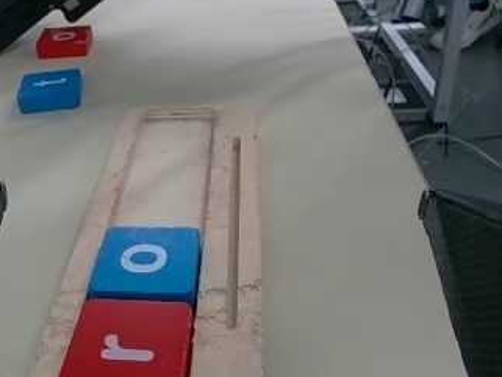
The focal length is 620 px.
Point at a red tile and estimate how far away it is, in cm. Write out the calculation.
Position in the image: (130, 346)
Edges: (69, 350), (189, 356)
Size in pixels = sqrt((189 - 69)^2 + (356 - 350)^2) = 120 px
True size: about 3.0 cm
Distance = focal length * true size / size in pixels = 620 * 3.0 / 120 = 15.5 cm
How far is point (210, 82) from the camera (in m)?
0.31
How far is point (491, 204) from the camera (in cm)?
8.7
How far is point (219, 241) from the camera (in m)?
0.19
